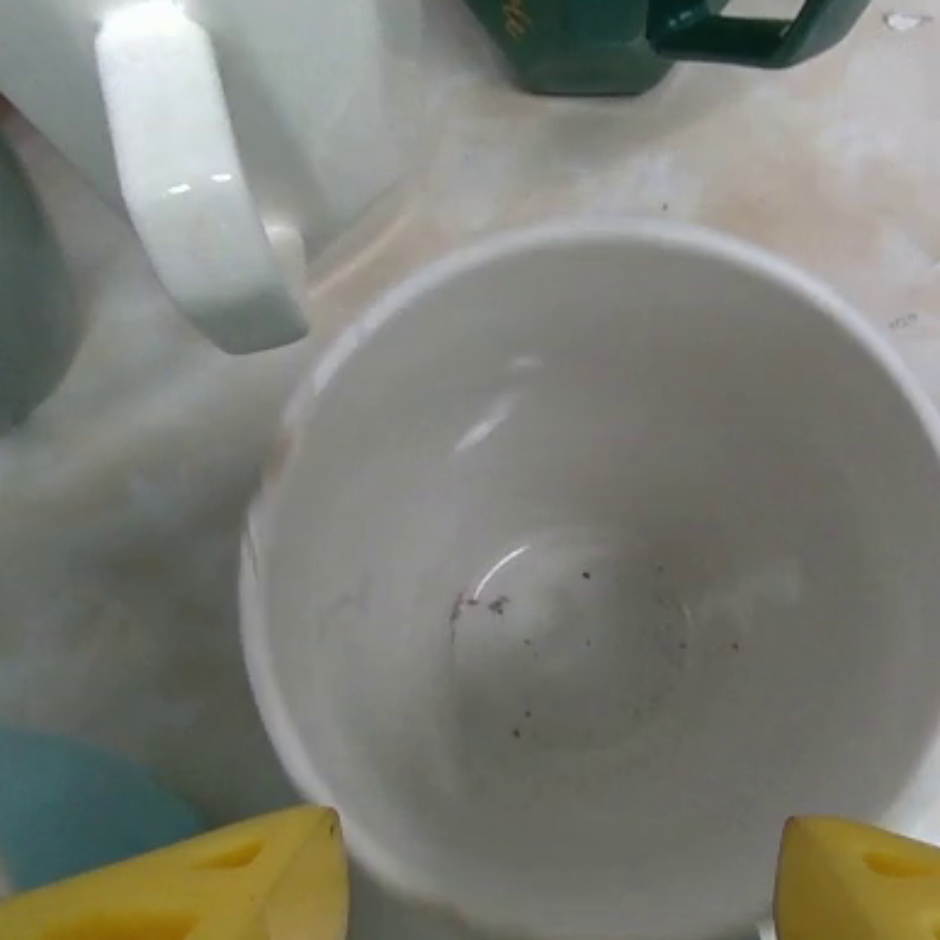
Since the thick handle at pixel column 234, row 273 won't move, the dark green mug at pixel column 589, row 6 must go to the left in the image to meet it.
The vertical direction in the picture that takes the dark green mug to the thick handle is down.
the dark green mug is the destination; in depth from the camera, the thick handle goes farther
